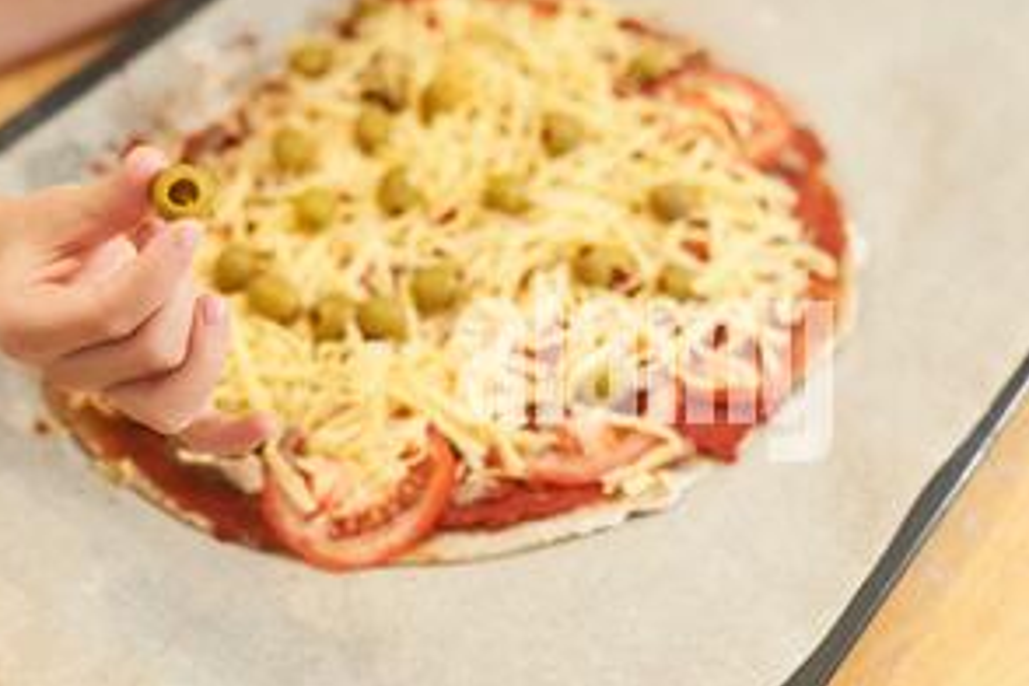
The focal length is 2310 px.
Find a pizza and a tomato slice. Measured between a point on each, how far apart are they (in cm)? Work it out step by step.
Pizza: at (495, 274), depth ≈ 80.7 cm
Tomato slice: at (372, 523), depth ≈ 75.2 cm
Difference across the image ≈ 9.2 cm
Depth difference = 80.7 - 75.2 = 5.5 cm
Distance = √(difference across the image² + depth difference²) = √(9.2² + 5.5²) = 10.7 cm
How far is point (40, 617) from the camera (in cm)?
72.7
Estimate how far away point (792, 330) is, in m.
0.805
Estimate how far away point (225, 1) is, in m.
0.913
